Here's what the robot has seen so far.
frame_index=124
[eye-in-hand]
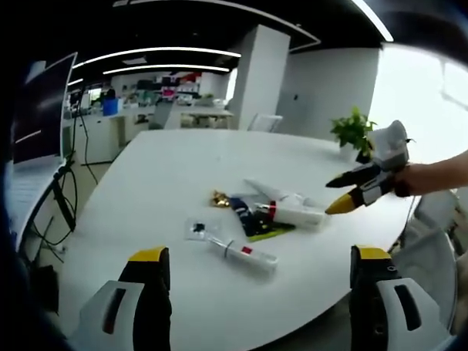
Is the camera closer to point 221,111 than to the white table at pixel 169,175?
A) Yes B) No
B) No
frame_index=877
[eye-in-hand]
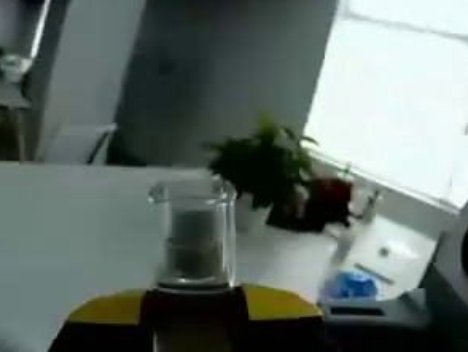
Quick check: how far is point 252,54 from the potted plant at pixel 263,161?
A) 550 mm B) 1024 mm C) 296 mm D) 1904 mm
D) 1904 mm
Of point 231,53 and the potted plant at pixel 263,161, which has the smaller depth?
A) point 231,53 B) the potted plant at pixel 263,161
B) the potted plant at pixel 263,161
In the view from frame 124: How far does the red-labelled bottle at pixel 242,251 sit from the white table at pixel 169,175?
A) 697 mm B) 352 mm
B) 352 mm
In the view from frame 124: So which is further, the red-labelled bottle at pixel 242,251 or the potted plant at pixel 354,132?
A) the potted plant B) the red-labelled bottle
A) the potted plant
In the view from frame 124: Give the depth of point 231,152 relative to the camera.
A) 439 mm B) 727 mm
B) 727 mm
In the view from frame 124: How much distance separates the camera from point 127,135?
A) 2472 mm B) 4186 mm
A) 2472 mm
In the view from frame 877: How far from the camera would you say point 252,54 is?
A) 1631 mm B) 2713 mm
B) 2713 mm
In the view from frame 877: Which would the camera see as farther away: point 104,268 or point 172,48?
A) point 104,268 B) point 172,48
B) point 172,48
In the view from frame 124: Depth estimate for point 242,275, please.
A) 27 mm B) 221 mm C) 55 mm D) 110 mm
B) 221 mm
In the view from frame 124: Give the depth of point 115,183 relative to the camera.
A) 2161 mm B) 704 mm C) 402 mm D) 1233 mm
C) 402 mm
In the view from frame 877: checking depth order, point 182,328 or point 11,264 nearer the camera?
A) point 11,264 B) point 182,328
B) point 182,328
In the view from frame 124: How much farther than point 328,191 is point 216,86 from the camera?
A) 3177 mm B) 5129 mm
B) 5129 mm
